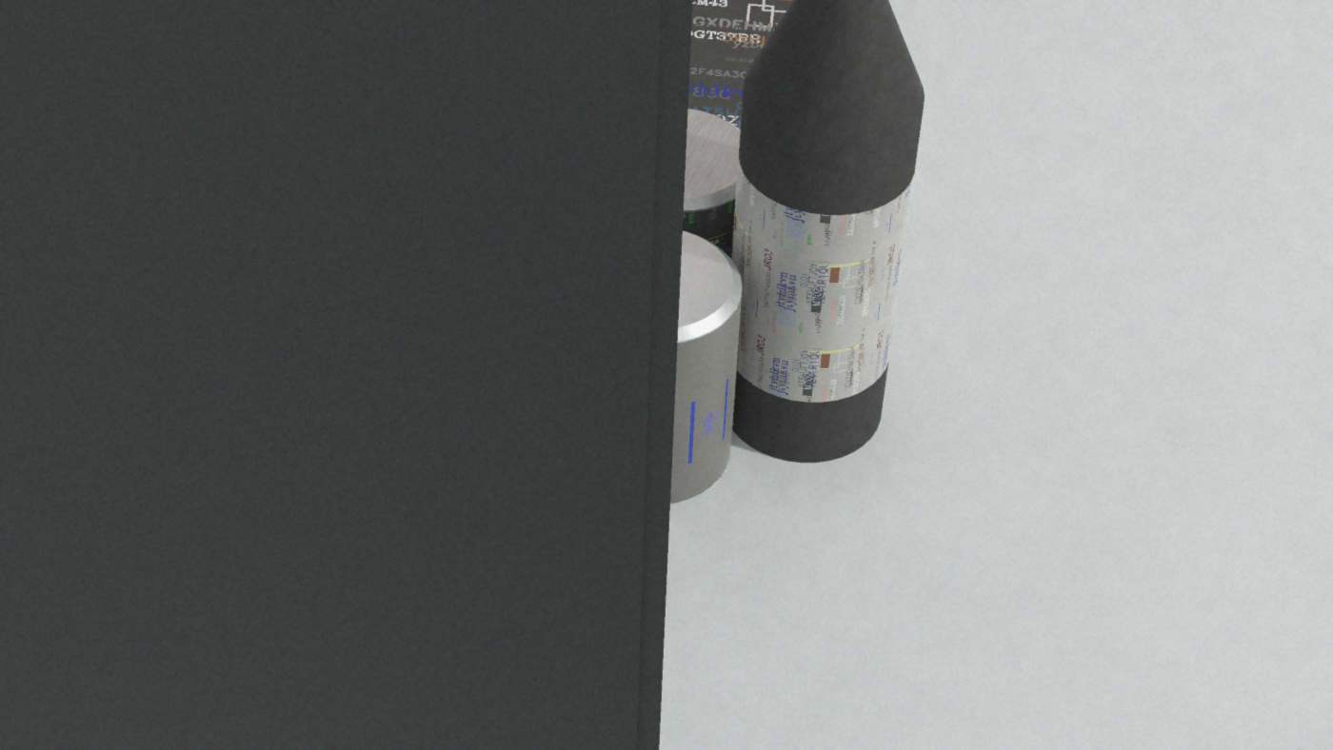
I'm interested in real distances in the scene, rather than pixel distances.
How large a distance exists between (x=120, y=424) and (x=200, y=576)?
49 mm

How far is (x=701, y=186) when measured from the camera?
100.1 cm

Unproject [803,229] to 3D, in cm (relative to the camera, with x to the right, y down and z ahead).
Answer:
(5.7, -6.1, 93.4)

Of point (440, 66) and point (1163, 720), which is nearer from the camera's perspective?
point (440, 66)

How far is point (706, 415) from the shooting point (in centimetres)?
97.4

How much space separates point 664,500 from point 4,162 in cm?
15.6

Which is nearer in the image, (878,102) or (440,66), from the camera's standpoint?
(440,66)

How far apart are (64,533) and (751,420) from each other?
57.6 cm

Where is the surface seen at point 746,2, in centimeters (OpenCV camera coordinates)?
(4.5, -21.0, 125.0)

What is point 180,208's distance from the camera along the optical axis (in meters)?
0.41

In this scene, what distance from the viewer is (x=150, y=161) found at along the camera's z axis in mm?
406

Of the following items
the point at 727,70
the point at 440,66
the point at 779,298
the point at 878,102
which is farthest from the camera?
the point at 727,70

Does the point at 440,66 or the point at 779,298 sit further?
the point at 779,298

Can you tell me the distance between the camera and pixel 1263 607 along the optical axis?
0.98 metres

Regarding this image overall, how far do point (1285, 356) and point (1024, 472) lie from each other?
161 mm

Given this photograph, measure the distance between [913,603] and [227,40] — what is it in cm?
63.3

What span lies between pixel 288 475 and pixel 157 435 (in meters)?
0.03

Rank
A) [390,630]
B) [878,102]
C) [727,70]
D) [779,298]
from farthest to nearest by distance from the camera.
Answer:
[727,70]
[779,298]
[878,102]
[390,630]

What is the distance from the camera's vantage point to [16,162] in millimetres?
405

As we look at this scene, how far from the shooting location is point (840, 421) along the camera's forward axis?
1016 mm

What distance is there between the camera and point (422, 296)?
1.414 feet

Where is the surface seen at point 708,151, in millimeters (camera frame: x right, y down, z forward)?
(19, -102, 1019)

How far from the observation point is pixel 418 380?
1.466 feet
